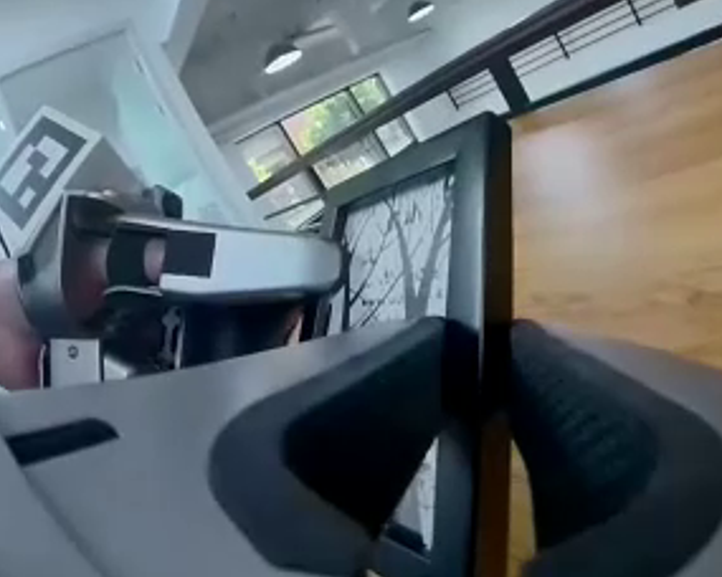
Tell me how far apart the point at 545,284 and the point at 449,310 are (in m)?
0.24

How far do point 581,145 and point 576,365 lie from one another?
0.53 meters

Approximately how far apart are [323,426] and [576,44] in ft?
20.71

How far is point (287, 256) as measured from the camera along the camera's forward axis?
0.547ft

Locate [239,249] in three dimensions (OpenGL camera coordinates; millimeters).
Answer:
(-50, 14, -166)

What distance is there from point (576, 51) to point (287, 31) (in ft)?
14.19

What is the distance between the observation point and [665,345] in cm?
19.9

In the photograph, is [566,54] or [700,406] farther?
[566,54]

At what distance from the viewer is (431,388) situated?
114 millimetres

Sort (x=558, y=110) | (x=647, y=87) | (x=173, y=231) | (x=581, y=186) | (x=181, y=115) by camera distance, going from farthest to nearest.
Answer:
(x=181, y=115)
(x=558, y=110)
(x=647, y=87)
(x=581, y=186)
(x=173, y=231)

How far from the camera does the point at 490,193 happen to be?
0.11m

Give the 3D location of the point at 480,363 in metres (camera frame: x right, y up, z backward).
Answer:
(0.033, -0.023, -0.111)

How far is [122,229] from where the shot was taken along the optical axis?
0.550 feet

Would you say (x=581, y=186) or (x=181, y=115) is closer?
(x=581, y=186)

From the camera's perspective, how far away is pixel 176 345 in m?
0.21

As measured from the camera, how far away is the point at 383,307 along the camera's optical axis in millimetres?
146

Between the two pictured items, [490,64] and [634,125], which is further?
[490,64]

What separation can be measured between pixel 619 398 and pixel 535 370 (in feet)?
0.09

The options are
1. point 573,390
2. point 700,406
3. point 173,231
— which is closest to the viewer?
point 700,406

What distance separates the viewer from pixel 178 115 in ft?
7.56

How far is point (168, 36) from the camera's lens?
2.12 metres

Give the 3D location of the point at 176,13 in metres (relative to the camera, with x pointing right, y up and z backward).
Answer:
(-1.229, 1.491, -1.901)

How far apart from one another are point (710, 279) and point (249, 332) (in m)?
0.28
